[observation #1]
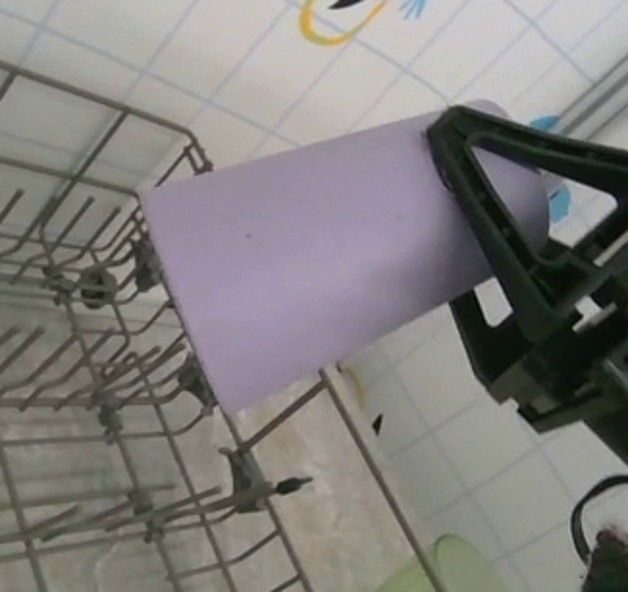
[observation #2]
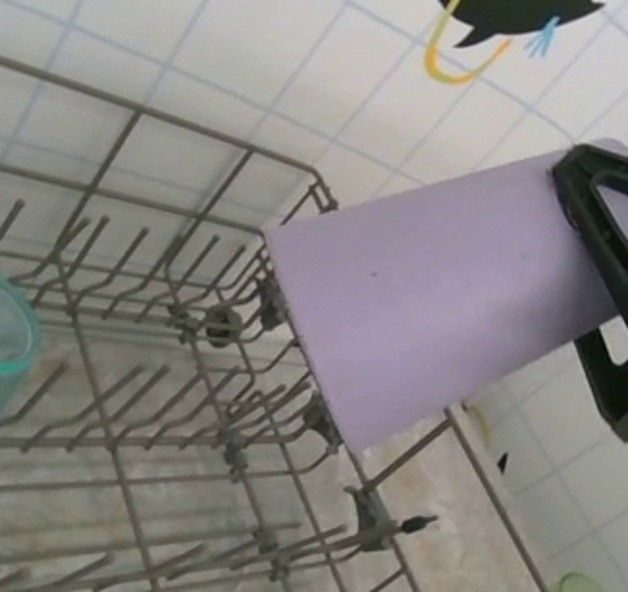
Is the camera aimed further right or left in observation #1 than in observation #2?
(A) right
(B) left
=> A
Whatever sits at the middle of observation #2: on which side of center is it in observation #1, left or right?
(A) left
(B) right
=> A
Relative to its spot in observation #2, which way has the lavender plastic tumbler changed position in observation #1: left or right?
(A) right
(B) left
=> B
